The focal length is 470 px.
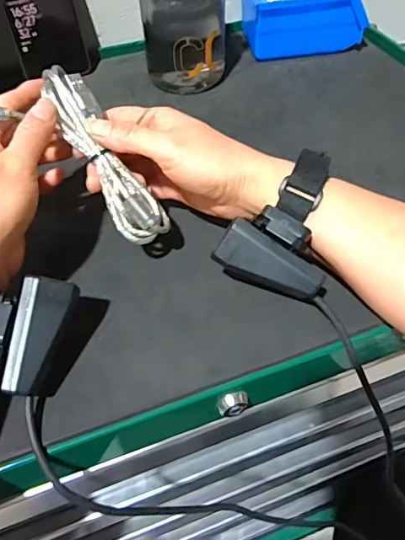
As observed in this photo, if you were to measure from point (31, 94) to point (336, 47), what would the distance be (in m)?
0.392

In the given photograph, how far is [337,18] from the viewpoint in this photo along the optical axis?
540 mm

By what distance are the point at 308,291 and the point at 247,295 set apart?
1.95 inches

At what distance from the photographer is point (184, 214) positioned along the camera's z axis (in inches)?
15.66

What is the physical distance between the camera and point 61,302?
0.285 m

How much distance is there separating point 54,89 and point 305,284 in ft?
0.710

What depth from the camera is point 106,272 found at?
1.186ft

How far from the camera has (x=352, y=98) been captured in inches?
20.06

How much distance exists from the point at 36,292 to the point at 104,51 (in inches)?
16.44

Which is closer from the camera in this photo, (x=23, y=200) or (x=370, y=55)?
(x=23, y=200)

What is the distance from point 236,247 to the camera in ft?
0.989

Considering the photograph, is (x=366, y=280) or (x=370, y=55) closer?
(x=366, y=280)

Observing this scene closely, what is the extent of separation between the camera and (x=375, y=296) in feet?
0.999

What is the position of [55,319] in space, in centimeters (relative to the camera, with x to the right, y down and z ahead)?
(-8.7, 2.9, 28.2)

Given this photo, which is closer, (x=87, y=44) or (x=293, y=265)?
(x=293, y=265)

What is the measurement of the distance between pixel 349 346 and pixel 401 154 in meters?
0.223

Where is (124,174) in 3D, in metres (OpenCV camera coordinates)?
(-0.056, -0.068, 0.338)

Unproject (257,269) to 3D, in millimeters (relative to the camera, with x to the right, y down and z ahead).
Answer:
(35, -1, 302)

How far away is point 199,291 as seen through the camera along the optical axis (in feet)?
1.130

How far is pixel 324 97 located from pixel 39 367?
41.2 cm

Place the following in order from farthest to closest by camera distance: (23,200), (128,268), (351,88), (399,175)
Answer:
(351,88) → (399,175) → (128,268) → (23,200)

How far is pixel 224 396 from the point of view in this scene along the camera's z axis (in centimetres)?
31.3

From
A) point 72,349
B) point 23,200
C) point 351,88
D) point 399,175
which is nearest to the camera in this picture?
point 23,200
